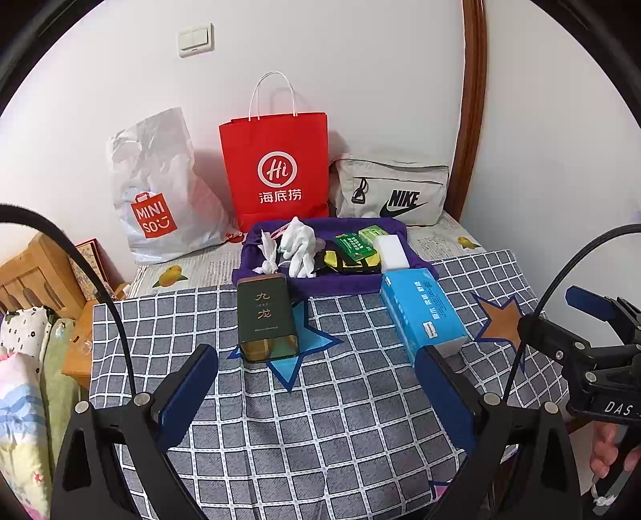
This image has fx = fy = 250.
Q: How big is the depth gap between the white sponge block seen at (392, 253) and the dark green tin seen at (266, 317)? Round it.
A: roughly 0.13 meters
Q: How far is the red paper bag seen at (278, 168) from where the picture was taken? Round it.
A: roughly 0.49 meters
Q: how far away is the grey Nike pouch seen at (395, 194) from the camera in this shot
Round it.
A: roughly 0.55 meters
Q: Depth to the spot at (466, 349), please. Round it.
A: roughly 0.34 meters
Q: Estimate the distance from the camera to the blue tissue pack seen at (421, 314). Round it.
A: roughly 0.33 meters
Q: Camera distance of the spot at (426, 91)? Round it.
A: roughly 0.52 meters
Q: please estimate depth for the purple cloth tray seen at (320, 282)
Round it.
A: roughly 0.41 meters
